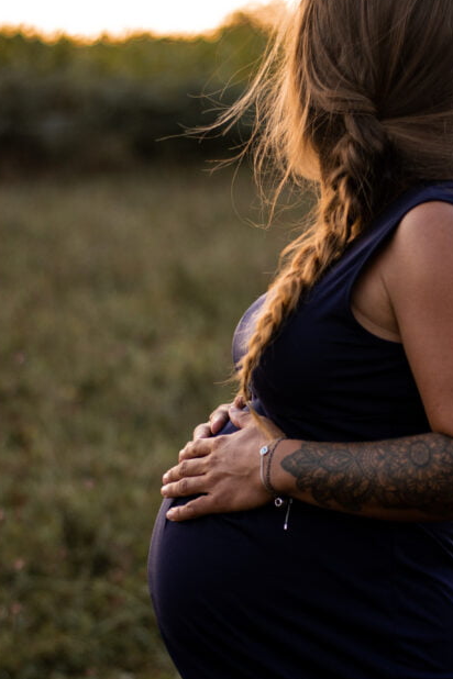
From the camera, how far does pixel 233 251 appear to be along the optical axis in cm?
868

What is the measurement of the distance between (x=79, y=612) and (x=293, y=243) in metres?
2.54

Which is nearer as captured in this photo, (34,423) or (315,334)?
(315,334)

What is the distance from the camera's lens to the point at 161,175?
1296 cm

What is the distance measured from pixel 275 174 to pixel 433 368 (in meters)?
0.75

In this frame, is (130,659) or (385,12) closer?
(385,12)

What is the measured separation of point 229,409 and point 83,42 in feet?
57.7

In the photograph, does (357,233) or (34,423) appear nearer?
(357,233)

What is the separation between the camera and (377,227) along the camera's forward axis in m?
1.37

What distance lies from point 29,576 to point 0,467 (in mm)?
1051

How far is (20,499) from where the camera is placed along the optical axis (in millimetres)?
4484

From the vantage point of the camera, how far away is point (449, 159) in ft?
4.55

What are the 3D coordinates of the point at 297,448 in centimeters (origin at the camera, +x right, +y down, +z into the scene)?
(11, 17, 146)

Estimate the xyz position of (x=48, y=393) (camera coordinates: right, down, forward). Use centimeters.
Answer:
(-110, 34, 579)

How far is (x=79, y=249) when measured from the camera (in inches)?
344

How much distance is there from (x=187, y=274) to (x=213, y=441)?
6.29m

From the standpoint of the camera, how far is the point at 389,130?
4.58ft

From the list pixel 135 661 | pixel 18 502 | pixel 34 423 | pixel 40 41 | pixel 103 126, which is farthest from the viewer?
pixel 40 41

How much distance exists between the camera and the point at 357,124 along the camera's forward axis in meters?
1.40

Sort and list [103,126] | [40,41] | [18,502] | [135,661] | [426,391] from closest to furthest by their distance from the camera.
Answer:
[426,391] < [135,661] < [18,502] < [103,126] < [40,41]

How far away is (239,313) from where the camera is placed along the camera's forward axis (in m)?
7.33

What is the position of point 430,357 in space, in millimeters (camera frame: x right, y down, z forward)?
(284, 25, 1269)

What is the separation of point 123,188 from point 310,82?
10.8 m
